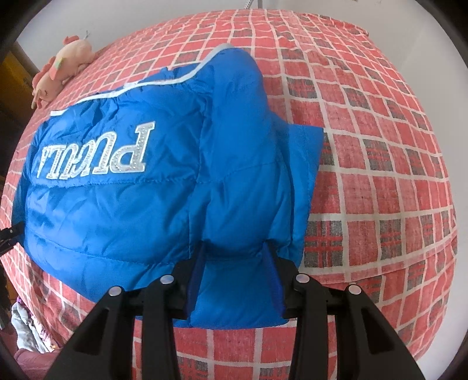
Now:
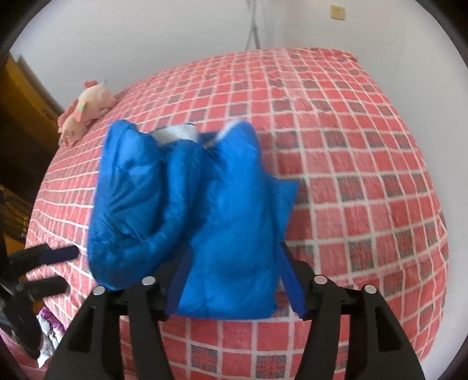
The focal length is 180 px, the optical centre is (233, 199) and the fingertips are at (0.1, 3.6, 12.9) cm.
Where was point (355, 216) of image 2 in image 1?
[385, 190]
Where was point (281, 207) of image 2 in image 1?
[302, 160]
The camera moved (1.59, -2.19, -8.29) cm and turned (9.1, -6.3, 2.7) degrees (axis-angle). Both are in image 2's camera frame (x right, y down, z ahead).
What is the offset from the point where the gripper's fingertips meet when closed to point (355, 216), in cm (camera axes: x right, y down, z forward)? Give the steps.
Same point in image 1: (385, 190)
Lens distortion: too large to triangulate
Estimated depth ≈ 21.8 cm
Right of the camera ≈ 17.9 cm
Down from the camera ≈ 2.5 cm
Offset = (right, down, depth) - fingertips = (17.9, 2.5, 21.8) - (0.1, 3.6, 12.9) = (17.8, -1.1, 8.9) cm
Would closing now pinch that exact spot? no
